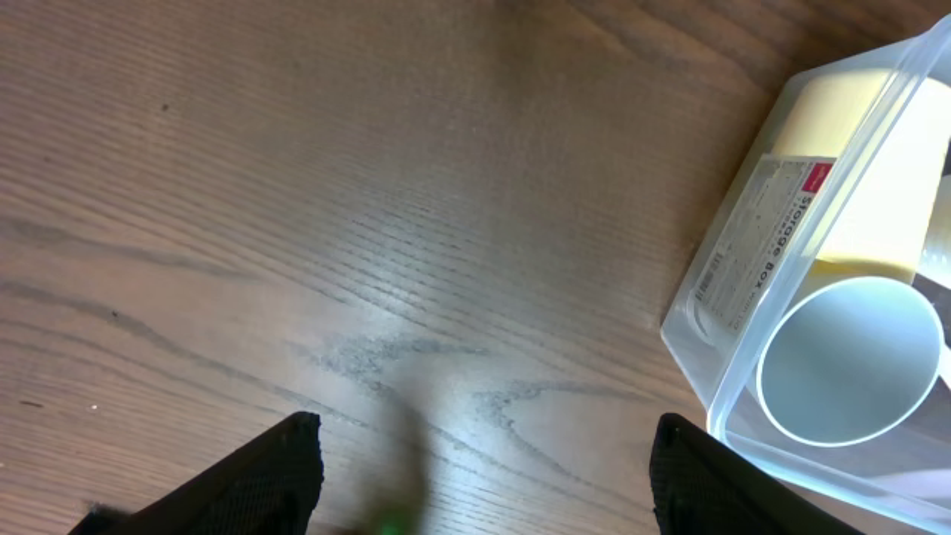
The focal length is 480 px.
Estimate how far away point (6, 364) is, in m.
0.297
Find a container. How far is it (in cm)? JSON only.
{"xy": [715, 348], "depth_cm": 21.6}
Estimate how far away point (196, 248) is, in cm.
27.6
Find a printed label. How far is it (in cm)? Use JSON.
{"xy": [788, 179], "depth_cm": 20.9}
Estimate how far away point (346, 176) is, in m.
0.264
